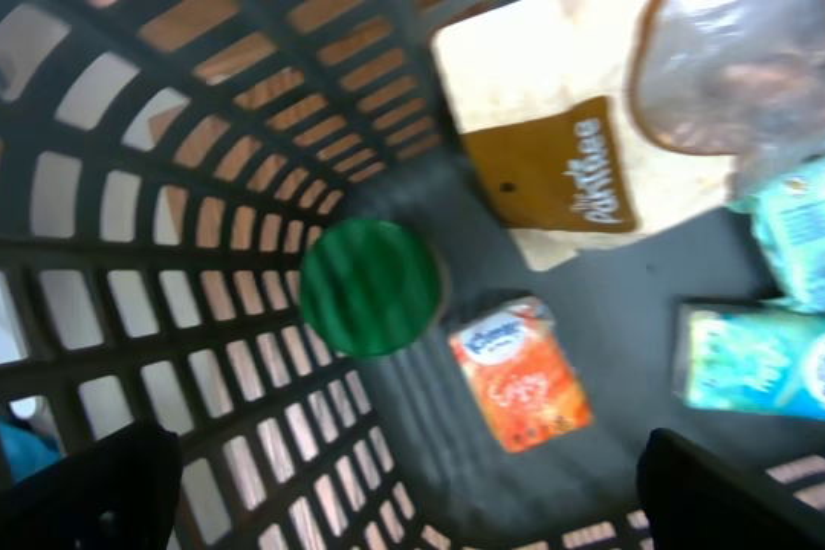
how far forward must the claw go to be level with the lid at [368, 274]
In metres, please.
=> roughly 0.13 metres
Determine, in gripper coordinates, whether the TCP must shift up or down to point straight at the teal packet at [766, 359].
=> down
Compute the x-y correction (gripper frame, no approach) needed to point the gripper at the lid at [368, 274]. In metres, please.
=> left 0.02 metres, then down 0.03 metres
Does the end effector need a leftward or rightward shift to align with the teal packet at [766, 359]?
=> right
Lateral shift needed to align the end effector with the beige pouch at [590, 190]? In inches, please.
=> right 3 inches
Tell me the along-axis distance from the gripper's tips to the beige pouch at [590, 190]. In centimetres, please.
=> roughly 14 centimetres
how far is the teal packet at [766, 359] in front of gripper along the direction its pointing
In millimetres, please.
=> roughly 127 millimetres
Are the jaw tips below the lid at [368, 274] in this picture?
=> yes
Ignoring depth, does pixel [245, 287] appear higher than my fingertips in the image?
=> yes
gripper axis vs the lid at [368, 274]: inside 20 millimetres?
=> no
